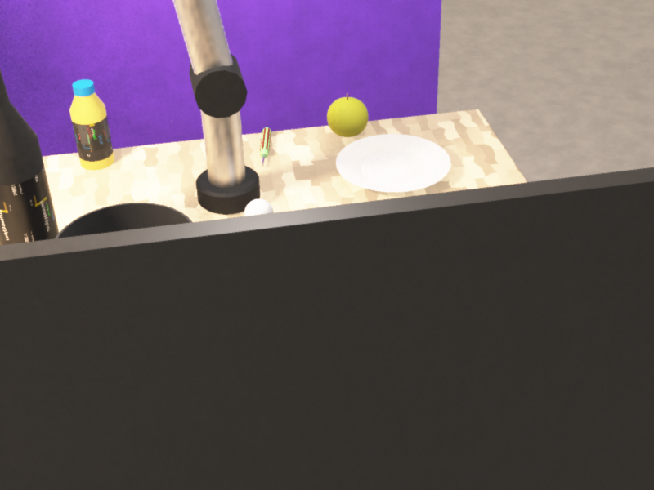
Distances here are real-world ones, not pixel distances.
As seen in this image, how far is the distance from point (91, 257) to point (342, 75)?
3.839 ft

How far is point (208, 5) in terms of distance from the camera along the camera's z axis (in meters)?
1.19

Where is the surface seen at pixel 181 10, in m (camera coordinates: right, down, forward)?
(-0.180, -0.290, 1.191)

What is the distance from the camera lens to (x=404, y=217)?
0.73m

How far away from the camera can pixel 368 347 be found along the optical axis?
2.636ft

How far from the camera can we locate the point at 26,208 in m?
1.16

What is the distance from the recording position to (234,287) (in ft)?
2.44

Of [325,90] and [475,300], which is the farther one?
[325,90]

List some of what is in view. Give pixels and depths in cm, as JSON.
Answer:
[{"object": "screwdriver", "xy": [265, 144], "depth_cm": 148.0}]

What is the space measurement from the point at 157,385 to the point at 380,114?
1.17 metres

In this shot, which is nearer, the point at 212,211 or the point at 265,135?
the point at 212,211

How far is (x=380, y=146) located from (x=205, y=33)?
37.3cm

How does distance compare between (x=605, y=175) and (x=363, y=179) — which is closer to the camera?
(x=605, y=175)

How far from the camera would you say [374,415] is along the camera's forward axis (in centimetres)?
85.1

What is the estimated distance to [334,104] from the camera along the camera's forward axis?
4.899ft

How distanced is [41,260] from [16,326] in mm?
64

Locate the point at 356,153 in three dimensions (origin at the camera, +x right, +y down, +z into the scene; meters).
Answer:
(0.044, -0.137, 1.453)

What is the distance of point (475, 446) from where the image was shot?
898mm
